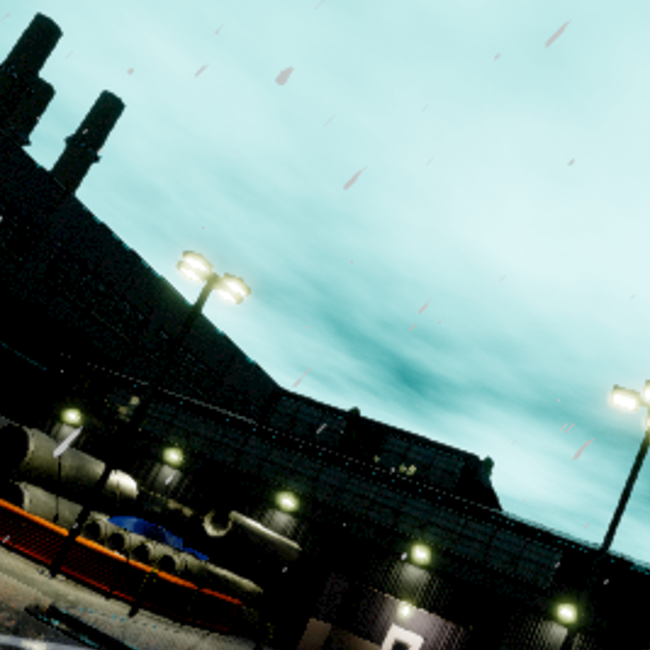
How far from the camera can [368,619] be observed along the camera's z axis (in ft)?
97.2

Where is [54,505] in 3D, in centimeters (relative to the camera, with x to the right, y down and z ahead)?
(-900, 643, 2817)

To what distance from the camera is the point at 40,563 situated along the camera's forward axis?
23.4 m

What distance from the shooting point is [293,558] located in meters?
29.4

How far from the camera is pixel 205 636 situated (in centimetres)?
2344

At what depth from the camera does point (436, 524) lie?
93.6ft

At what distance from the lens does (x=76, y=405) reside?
38.3m

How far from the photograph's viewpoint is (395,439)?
3444 cm

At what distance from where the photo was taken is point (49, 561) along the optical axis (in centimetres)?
2364

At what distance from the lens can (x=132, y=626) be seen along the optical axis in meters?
18.3
